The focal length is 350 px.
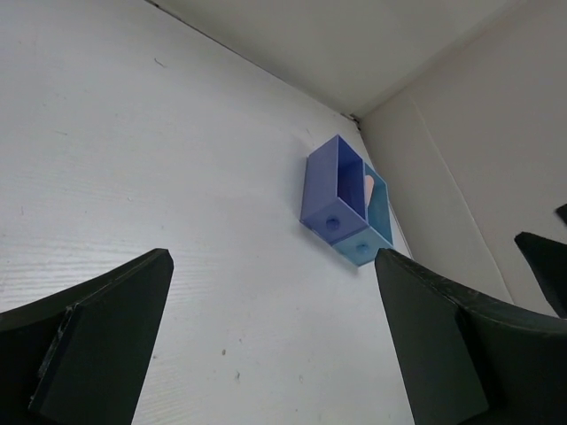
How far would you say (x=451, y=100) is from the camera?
2.679ft

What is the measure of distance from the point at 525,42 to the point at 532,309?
21.66 inches

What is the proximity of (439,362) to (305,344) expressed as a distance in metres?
0.342

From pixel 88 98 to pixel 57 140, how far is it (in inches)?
2.62

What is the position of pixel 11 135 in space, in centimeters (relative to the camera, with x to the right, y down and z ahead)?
(-22.1, -6.6, 27.5)

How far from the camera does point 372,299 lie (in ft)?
1.879

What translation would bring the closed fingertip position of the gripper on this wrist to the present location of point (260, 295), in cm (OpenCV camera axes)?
(-2.3, 7.2, 24.5)

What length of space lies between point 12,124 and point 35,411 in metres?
0.293

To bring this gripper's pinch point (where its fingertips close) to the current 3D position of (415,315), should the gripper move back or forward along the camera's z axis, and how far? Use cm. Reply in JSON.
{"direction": "back", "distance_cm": 4.4}

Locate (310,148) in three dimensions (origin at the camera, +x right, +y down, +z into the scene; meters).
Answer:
(0.046, -0.129, 0.648)

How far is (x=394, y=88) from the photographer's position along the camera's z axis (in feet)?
2.919

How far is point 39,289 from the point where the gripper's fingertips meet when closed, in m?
0.196

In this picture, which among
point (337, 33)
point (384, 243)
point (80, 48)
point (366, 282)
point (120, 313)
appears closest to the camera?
point (120, 313)

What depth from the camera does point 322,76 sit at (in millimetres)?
789

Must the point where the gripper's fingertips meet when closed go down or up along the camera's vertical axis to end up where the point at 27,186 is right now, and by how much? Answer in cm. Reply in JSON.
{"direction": "up", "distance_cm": 4.0}

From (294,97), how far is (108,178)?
1.527 ft

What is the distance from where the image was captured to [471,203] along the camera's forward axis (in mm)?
776

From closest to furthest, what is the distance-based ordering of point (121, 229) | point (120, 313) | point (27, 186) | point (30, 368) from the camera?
point (30, 368) → point (120, 313) → point (27, 186) → point (121, 229)

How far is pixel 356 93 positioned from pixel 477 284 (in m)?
0.537

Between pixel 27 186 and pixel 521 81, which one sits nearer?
pixel 27 186

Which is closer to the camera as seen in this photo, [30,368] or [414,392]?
[30,368]

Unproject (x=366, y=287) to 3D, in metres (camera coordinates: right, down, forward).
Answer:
(0.133, 0.116, 0.573)

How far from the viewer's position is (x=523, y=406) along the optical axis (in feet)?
0.203

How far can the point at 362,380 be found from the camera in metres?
0.460

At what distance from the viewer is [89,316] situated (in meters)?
0.088

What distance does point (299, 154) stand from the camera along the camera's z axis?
0.606 metres

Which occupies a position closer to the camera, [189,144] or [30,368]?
[30,368]
